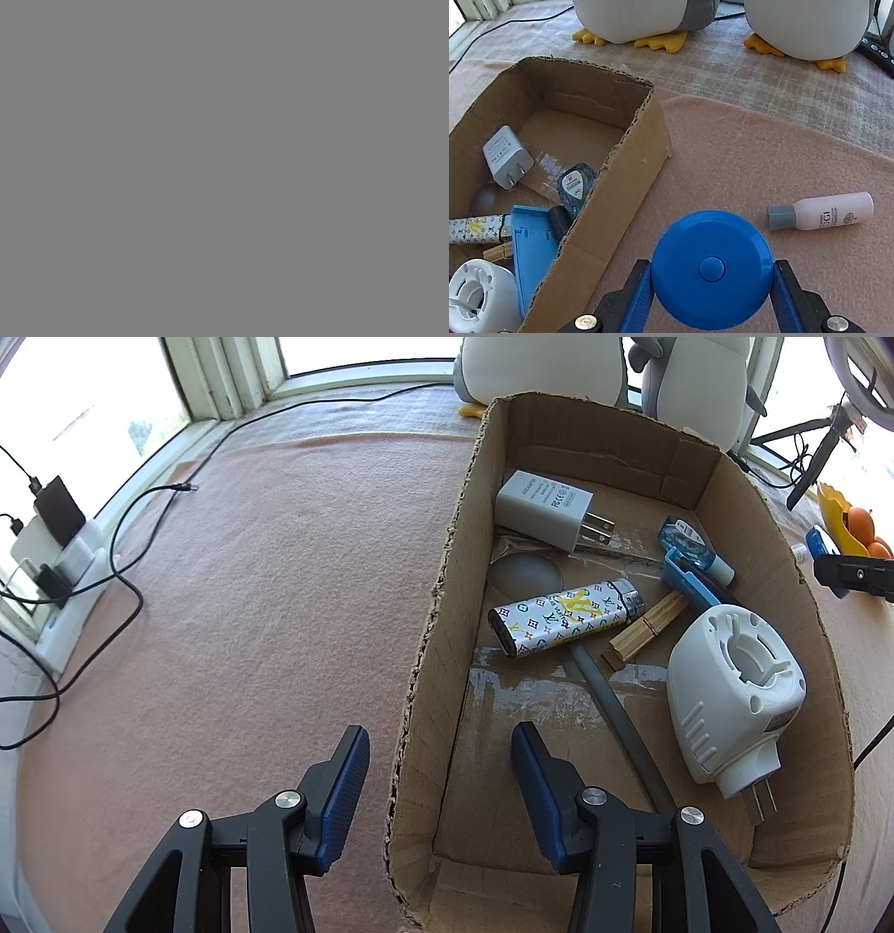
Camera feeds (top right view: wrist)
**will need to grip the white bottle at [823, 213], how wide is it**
around 2.0 centimetres

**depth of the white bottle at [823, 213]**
around 17.3 centimetres

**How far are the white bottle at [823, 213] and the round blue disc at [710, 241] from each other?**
around 9.3 centimetres

